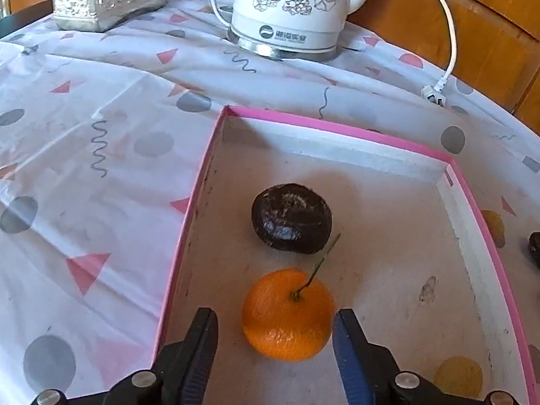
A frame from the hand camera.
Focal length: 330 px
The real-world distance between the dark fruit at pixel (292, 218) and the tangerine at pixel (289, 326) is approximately 6.3 cm.
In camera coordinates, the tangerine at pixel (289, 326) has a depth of 12.6 cm.
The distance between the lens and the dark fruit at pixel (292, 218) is 17.1 cm.
